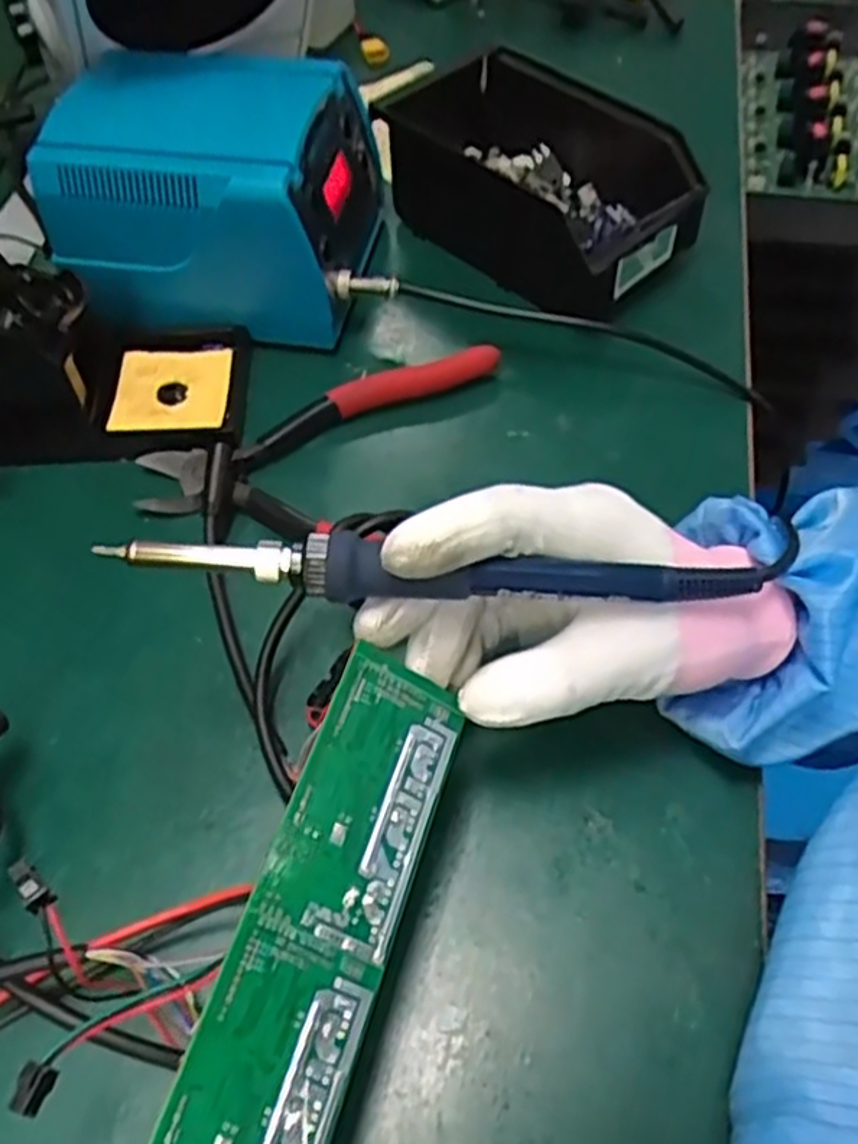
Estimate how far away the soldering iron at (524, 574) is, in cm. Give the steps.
Opposite edges: (155, 566), (754, 570)
Real size parallel to the image plane ≈ 18.8 cm
Size in pixels = √((754 − 155)² + (570 − 566)²) = 599 px
Focal length ≈ 920 px
Distance = focal length × real size / size in pixels = 920 × 18.8 / 599 = 28.9 cm
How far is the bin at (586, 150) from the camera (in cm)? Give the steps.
Opposite edges: (388, 104), (667, 262)
Real size parallel to the image plane ≈ 17.5 cm
Size in pixels = √((667 − 388)² + (262 − 104)²) = 321 px
Distance = focal length × real size / size in pixels = 920 × 17.5 / 321 = 50.2 cm
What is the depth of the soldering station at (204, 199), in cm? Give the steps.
Opposite edges: (31, 194), (382, 194)
Real size parallel to the image plane ≈ 18.2 cm
Size in pixels = 382 − 31 = 351 px
Distance = focal length × real size / size in pixels = 920 × 18.2 / 351 = 47.7 cm
